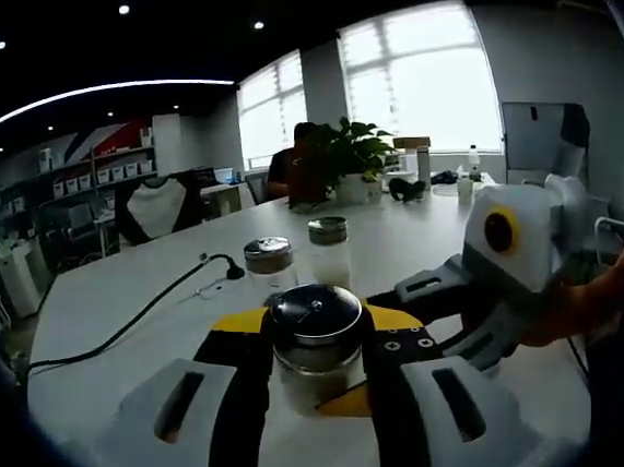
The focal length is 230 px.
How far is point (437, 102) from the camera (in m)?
1.986
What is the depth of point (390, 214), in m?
0.749
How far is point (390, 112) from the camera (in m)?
2.343
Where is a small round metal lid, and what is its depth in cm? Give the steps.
Position in the image: (327, 230)
Edge pixels: (308, 230), (346, 230)
Size in the image = 346 - 308 = 38 px
Real size ≈ 5.1 cm
Distance from the camera = focal length × real size / size in the image = 230 × 5.1 / 38 = 30.9 cm
